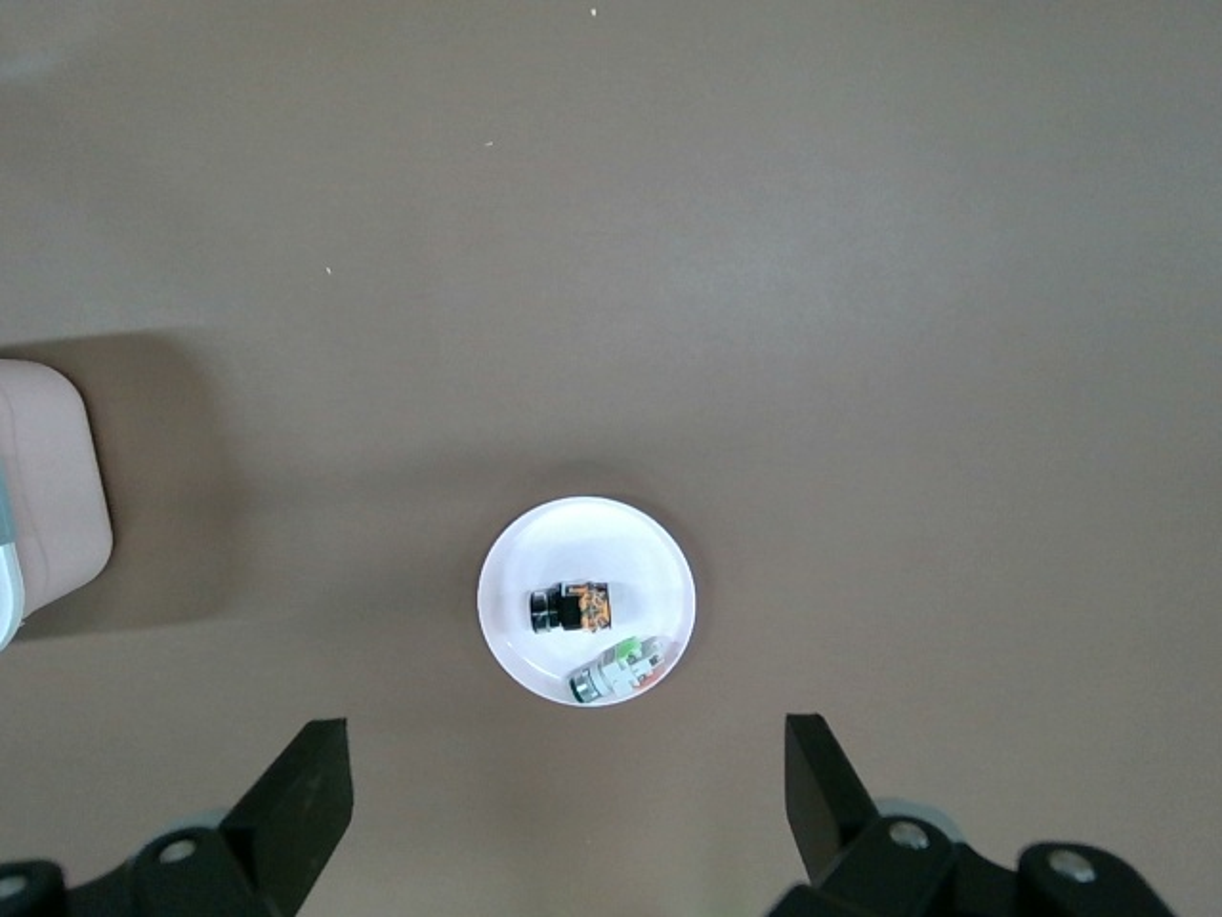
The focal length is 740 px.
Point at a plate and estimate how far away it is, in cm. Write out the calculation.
Position in the image: (575, 539)
Opposite edges: (478, 601), (694, 601)
Span in the image = 694 - 478 = 216 px
Real span ≈ 18.4 cm
Depth = focal length * real span / span in the image = 740 * 18.4 / 216 = 63.0 cm
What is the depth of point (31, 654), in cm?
66.7
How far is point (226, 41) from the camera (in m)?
0.585
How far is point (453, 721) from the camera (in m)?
0.663
